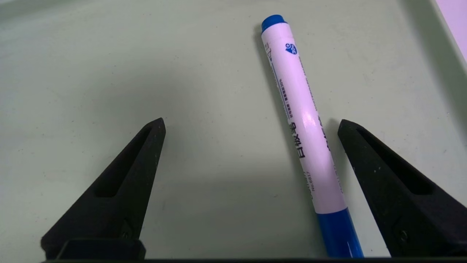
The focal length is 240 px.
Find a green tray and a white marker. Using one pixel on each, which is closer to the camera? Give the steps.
Green tray: pixel (109, 72), depth ≈ 14.4 cm
White marker: pixel (303, 120), depth ≈ 11.8 cm
Compare the depths: 11.8 < 14.4
Answer: white marker
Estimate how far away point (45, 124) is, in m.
0.141
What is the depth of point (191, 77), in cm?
14.1
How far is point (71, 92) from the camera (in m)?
0.143
